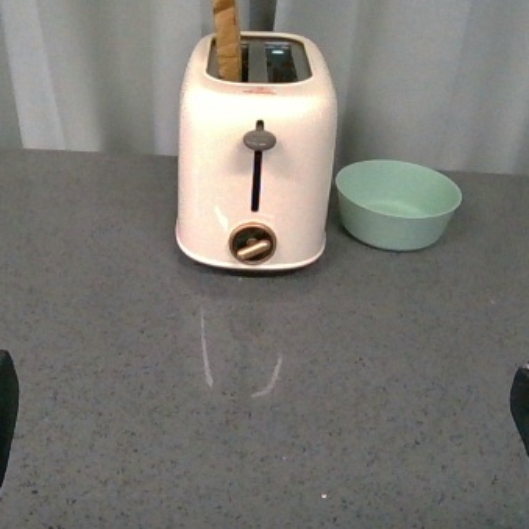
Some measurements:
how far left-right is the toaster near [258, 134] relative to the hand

From here, 3.2 centimeters right.

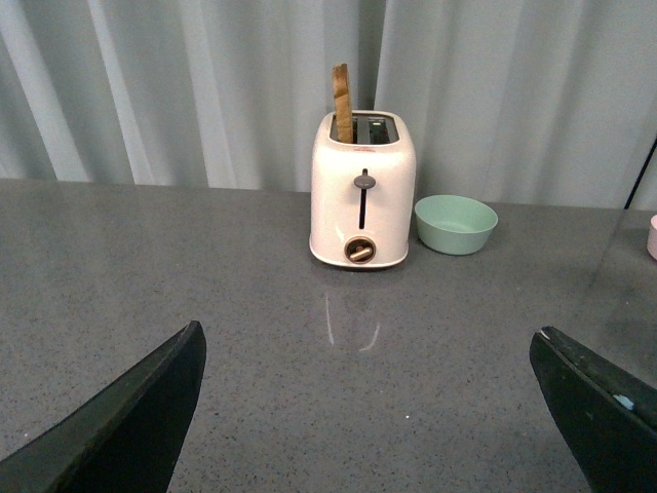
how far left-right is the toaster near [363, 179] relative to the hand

From here, 3.2 centimeters right.

